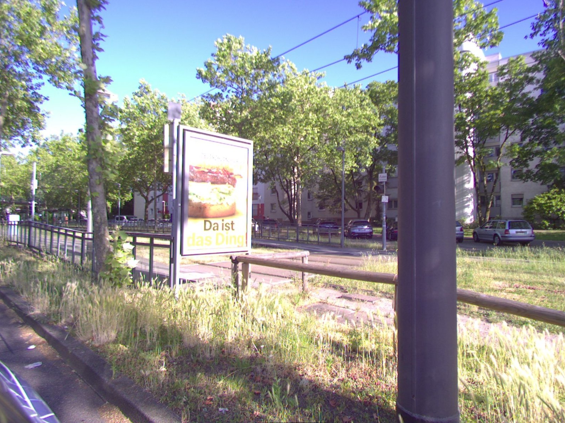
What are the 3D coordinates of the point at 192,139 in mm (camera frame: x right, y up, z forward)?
(-1404, 1095, 5563)

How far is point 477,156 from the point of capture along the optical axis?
103ft

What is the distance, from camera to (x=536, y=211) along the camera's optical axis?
103 feet

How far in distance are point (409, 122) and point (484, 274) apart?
24.9 ft

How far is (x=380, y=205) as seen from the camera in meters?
46.6

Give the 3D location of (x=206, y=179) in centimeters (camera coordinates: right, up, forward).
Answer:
(-122, 49, 569)

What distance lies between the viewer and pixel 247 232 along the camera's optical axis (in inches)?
245

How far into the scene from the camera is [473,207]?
120ft

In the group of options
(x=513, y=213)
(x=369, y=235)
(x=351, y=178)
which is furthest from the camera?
(x=351, y=178)

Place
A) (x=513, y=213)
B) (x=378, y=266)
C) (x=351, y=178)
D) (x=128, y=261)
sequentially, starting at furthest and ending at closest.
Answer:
(x=351, y=178)
(x=513, y=213)
(x=378, y=266)
(x=128, y=261)

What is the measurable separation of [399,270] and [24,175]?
64268 millimetres

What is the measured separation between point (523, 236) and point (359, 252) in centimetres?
1042

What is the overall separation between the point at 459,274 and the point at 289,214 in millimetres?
43437

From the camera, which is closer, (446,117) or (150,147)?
(446,117)

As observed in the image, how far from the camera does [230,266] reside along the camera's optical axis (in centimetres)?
1026

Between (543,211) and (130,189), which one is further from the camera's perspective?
(130,189)

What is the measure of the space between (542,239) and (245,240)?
2385cm

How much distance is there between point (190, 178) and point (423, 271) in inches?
238

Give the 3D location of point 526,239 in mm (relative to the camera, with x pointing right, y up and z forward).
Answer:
(12994, -1445, 18227)

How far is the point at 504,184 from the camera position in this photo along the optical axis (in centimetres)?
3754

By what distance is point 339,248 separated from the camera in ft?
53.0

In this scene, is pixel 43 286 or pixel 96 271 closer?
pixel 43 286

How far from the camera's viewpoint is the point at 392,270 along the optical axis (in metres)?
8.55
